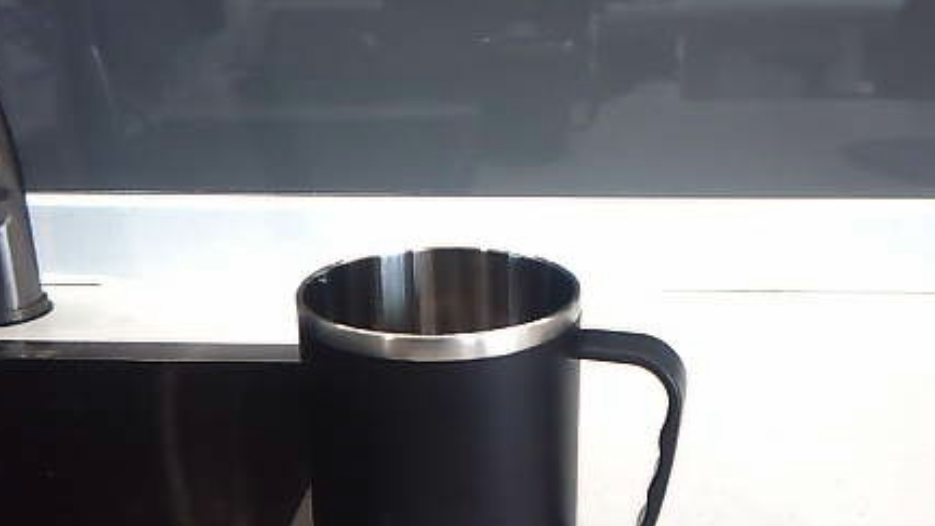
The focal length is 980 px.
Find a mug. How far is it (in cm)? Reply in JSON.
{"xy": [442, 353], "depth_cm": 26.0}
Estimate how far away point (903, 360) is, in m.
0.524
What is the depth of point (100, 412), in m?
0.496
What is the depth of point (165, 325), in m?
0.565
